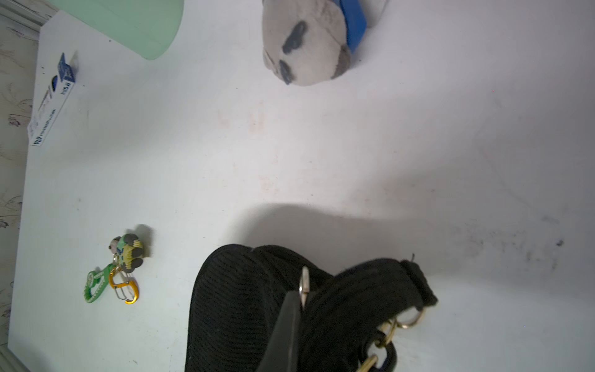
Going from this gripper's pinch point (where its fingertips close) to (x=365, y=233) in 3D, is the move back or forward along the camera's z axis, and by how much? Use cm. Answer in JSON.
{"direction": "forward", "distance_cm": 5.4}

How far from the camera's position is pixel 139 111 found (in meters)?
0.289

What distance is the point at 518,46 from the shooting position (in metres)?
0.120

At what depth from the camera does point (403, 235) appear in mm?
138

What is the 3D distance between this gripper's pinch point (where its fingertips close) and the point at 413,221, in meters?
0.089

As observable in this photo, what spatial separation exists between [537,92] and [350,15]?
0.372 feet

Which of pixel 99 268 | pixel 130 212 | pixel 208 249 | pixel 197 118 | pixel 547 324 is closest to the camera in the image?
pixel 547 324

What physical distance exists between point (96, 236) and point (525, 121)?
0.492 m

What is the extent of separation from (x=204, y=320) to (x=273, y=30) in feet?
0.676

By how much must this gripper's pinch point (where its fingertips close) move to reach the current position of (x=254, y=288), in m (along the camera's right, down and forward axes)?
(-0.032, 0.018, 0.053)

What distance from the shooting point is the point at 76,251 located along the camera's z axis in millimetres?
344

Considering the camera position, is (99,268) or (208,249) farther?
(99,268)

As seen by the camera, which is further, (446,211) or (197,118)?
(197,118)

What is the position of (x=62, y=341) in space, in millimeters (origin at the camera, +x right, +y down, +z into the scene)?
(-392, 241, 345)

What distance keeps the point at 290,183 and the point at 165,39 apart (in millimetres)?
249

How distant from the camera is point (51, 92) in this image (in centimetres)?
40.1

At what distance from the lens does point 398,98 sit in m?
0.145

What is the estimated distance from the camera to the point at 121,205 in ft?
0.963

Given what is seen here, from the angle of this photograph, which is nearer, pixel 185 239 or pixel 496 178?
pixel 496 178

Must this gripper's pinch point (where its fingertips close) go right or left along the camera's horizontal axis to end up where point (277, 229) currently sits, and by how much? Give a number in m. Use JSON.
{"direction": "left", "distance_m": 0.020}

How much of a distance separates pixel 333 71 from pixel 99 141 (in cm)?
39.5

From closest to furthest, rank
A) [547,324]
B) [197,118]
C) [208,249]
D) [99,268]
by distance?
1. [547,324]
2. [208,249]
3. [197,118]
4. [99,268]

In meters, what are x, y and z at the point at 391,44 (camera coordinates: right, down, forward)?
(0.066, -0.094, 0.150)

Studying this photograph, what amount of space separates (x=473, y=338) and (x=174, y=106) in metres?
0.334

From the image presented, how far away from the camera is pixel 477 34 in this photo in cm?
12.9

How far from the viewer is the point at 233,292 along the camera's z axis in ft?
0.513

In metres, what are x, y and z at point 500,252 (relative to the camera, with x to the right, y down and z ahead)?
(0.113, 0.036, 0.117)
